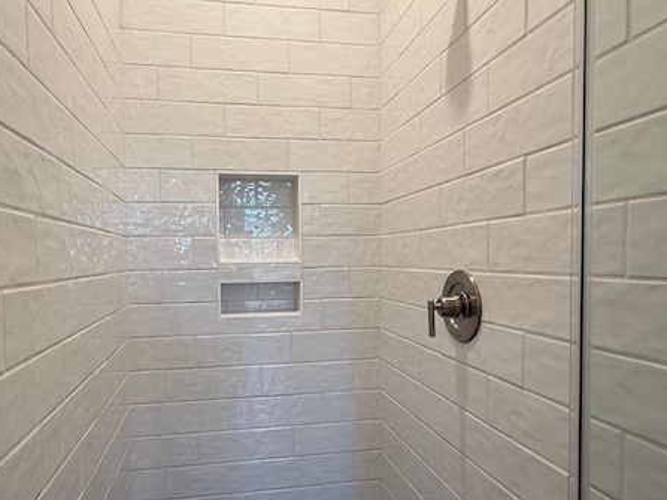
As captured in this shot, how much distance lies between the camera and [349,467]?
58.2 inches

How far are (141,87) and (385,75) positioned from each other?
79cm

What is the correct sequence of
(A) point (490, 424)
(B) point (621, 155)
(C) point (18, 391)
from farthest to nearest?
(A) point (490, 424) → (B) point (621, 155) → (C) point (18, 391)

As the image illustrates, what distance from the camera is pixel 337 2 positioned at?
1.49 metres

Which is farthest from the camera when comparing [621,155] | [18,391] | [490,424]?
[490,424]

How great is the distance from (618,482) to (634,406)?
123 mm

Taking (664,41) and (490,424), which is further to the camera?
(490,424)

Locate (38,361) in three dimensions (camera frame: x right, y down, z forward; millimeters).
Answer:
(-446, 169, 597)

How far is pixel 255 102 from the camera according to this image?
1407 millimetres

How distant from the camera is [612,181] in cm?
69

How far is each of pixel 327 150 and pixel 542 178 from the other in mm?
806

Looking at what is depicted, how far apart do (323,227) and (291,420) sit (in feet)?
2.18

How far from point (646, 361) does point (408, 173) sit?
81 cm

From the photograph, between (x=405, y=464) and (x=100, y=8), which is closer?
(x=100, y=8)

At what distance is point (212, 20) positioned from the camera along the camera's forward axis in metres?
1.37

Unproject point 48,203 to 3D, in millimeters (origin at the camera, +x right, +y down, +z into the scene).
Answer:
(-465, -75, 661)

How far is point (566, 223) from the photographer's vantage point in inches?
29.4

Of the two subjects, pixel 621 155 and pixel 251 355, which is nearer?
pixel 621 155

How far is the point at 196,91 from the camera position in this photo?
136 centimetres

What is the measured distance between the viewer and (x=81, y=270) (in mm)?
824

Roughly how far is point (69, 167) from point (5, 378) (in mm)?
426

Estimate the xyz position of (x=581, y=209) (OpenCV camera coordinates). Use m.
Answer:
(0.39, -0.06, 0.73)

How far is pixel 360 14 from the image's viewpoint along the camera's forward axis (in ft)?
4.94
